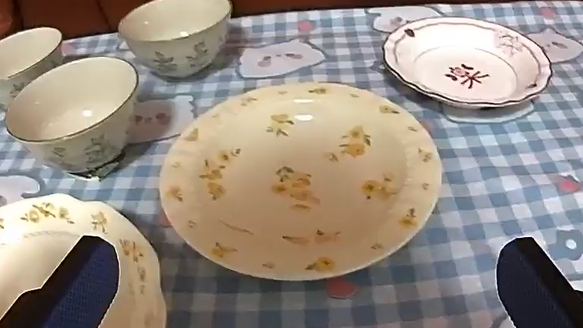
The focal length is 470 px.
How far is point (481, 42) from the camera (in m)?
0.507
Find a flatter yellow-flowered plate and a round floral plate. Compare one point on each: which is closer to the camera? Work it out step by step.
Flatter yellow-flowered plate: at (307, 179), depth: about 36.4 cm
Round floral plate: at (13, 248), depth: about 29.7 cm
Depths: 29.7 < 36.4
Closer to the camera: round floral plate
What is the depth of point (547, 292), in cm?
8.0
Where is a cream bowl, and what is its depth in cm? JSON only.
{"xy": [72, 114], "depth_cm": 40.6}
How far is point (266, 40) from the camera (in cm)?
57.6
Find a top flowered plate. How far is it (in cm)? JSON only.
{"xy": [459, 60], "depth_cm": 49.5}
